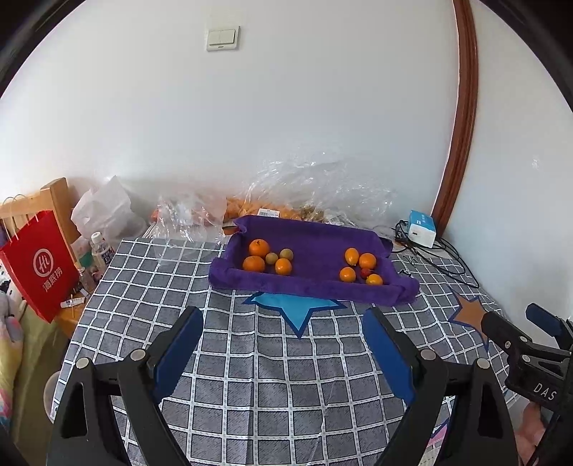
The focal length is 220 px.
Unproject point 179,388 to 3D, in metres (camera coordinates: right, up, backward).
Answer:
(-0.133, -0.179, -0.220)

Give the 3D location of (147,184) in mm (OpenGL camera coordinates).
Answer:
(-439, 208, -596)

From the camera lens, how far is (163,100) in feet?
1.507

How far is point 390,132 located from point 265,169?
40.5 centimetres

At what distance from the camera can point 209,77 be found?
1.446ft

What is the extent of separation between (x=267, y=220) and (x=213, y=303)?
0.255 metres

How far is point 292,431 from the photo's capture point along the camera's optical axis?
19.4 cm

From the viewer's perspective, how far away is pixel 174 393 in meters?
0.212

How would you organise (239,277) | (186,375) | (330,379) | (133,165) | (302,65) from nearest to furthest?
(186,375), (330,379), (239,277), (302,65), (133,165)

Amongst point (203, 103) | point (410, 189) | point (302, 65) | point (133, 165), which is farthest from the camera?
point (410, 189)

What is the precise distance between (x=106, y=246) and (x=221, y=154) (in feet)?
1.333

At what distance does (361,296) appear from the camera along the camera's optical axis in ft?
1.234

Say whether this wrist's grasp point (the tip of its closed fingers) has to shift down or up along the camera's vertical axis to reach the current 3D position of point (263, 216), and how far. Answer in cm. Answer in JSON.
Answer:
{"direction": "up", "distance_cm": 11.9}

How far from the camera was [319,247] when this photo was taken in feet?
1.653

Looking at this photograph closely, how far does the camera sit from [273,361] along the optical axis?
0.273 meters

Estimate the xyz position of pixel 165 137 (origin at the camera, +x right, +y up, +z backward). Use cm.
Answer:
(-34.5, 32.8, -52.5)

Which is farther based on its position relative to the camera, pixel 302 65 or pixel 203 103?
pixel 203 103

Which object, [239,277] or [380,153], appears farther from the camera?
[380,153]

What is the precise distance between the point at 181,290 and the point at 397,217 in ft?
2.344

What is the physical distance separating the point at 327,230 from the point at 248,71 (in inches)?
19.00

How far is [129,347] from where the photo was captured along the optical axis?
0.243 meters

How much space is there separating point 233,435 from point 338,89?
2.476ft

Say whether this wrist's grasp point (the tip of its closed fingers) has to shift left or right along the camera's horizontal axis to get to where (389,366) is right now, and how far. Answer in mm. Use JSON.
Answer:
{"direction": "right", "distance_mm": 46}

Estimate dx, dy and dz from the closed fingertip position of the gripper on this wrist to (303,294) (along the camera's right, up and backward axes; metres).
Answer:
(0.036, -0.044, -0.248)

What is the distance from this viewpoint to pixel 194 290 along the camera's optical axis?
36.5 cm

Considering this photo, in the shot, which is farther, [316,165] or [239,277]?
[316,165]

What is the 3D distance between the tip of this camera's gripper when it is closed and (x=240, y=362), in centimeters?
18.8
